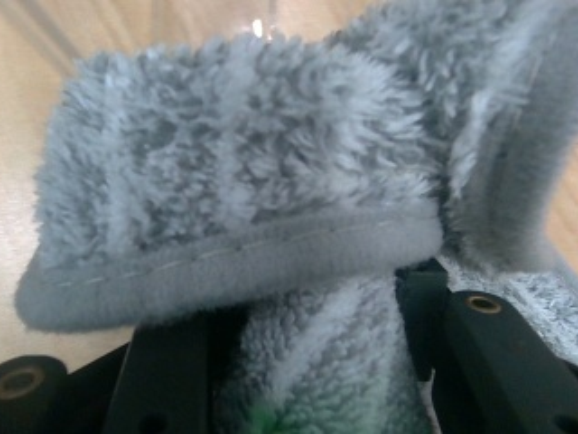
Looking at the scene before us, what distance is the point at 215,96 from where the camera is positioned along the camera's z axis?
0.220 ft

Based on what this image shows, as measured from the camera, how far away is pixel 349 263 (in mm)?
68

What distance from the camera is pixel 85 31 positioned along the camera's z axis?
0.131 metres

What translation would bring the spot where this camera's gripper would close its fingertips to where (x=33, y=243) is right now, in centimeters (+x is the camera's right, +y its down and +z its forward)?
(-8.3, 0.2, 0.6)

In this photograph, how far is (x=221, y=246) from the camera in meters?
0.067

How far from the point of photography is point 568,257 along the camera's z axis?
0.124m

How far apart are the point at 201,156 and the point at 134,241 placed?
19 millimetres

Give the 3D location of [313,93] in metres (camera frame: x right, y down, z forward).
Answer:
(0.004, -0.021, 0.067)

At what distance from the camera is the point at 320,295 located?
0.068 metres

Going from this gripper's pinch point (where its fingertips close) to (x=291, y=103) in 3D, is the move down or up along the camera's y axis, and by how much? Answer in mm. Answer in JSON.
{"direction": "up", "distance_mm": 26}

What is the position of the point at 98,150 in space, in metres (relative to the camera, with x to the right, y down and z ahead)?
(-0.034, -0.012, 0.068)

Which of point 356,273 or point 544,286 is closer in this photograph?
point 356,273

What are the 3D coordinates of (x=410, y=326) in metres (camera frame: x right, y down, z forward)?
(0.024, 0.021, 0.078)

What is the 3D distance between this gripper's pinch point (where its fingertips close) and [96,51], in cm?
9.4

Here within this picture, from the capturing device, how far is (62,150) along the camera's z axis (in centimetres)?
6.8

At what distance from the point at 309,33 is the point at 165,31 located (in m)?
0.050

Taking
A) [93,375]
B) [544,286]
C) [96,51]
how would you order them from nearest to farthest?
1. [93,375]
2. [544,286]
3. [96,51]

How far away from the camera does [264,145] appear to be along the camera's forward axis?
6.7 cm

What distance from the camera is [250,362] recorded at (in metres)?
0.067

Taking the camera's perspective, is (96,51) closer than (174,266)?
No

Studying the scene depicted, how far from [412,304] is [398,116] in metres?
0.036

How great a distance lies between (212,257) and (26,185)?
92 millimetres

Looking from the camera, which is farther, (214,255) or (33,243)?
(33,243)

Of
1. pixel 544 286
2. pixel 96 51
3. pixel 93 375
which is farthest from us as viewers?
pixel 96 51

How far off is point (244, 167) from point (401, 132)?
0.029 metres

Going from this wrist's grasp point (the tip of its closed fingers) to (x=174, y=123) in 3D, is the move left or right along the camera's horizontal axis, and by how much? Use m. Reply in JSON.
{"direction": "left", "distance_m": 0.023}
